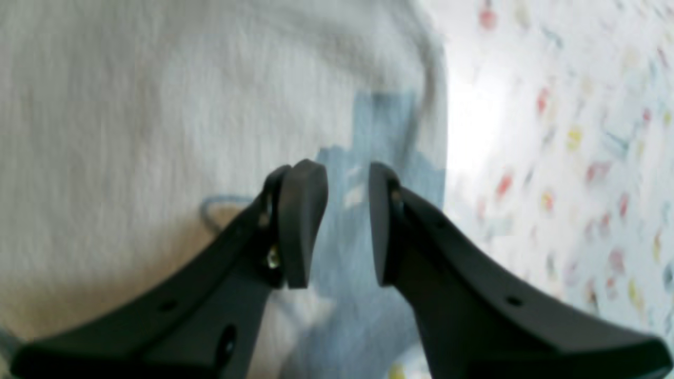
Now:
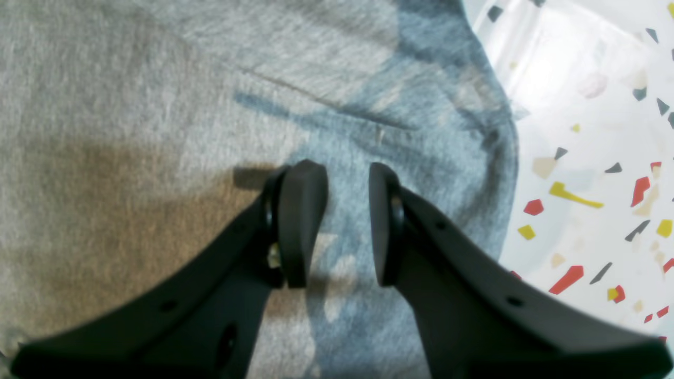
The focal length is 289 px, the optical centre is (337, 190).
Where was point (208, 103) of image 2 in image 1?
[215, 53]
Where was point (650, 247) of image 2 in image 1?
[567, 174]
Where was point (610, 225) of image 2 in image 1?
[533, 154]
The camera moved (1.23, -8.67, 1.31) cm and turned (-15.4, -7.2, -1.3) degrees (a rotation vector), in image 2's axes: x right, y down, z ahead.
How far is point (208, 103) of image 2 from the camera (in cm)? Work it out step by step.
Same point in image 1: (215, 53)
Lens distortion: small
Corrected for the turn = (215, 53) rotated by (15.4, 7.2, 1.3) degrees = (242, -52)
Disparity in y = -52 - 103 = -155 px
Pixels from centre = -52 - 190 = -242 px
Depth = (focal length * move down - pixels from centre * move ahead) / disparity = (289 * (-8.67) - (-242) * 1.31) / (-155) = (-2505.63 - (-317.02)) / (-155) = -2188.61 / (-155) = 14.1 cm
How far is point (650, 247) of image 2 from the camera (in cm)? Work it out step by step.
Same point in image 1: (567, 174)
Lens distortion: too large to triangulate
Depth by eye: about 15.2 cm
